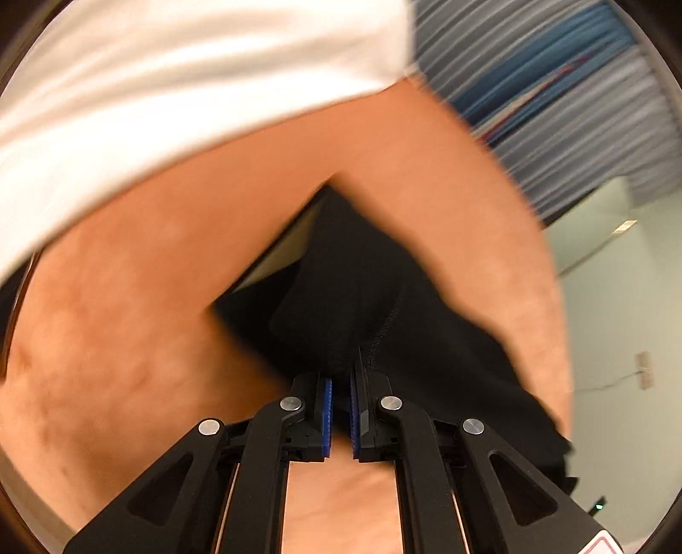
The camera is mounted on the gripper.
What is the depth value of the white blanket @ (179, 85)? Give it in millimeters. 205 mm
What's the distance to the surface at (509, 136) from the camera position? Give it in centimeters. 138.6 cm
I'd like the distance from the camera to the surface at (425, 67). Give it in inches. 51.8 in
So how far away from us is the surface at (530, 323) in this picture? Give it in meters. 0.540 m
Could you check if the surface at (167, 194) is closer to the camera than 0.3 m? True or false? true
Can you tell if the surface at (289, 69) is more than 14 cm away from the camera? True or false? true
